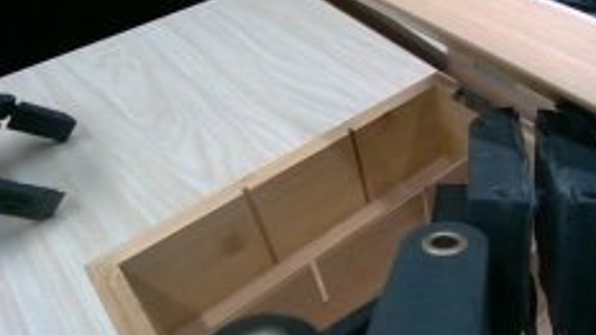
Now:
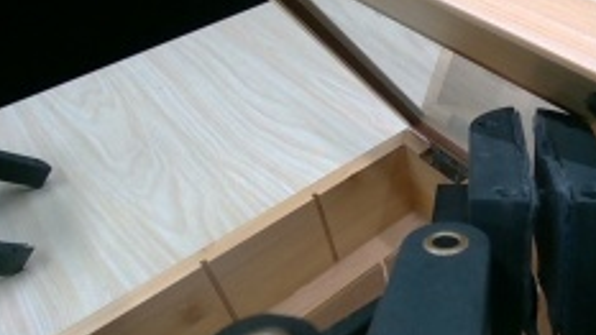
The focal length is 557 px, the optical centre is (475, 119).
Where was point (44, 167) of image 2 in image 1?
[69, 121]
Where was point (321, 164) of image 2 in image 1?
[344, 117]
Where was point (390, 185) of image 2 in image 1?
[417, 130]
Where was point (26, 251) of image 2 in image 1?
[58, 196]
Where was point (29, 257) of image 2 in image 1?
[60, 201]
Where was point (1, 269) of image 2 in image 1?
[33, 213]
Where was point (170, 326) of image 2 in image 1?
[211, 253]
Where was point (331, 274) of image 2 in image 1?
[362, 215]
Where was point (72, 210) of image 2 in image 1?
[99, 163]
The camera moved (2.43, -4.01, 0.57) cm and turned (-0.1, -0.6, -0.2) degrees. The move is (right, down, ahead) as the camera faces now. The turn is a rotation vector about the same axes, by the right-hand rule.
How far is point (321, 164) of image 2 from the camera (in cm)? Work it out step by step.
In image 1: (344, 117)
Lens distortion: small
Corrected for the turn = (344, 117) rotated by (0.1, 0.6, 0.2) degrees = (350, 116)
Disparity in y = 116 - 164 = -48 px
Pixels from centre = 116 - 119 = -3 px
Depth = (focal length * move down - pixels from centre * move ahead) / disparity = (557 * (-4.01) - (-3) * 0.57) / (-48) = (-2233.57 - (-1.71)) / (-48) = -2231.86 / (-48) = 46.5 cm
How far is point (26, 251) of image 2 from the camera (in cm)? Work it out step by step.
In image 1: (58, 196)
Lens distortion: small
Corrected for the turn = (58, 196) rotated by (0.1, 0.6, 0.2) degrees = (67, 193)
Disparity in y = 193 - 251 = -58 px
Pixels from centre = 193 - 119 = 74 px
Depth = (focal length * move down - pixels from centre * move ahead) / disparity = (557 * (-4.01) - 74 * 0.57) / (-58) = (-2233.57 - 42.18) / (-58) = -2275.75 / (-58) = 39.2 cm
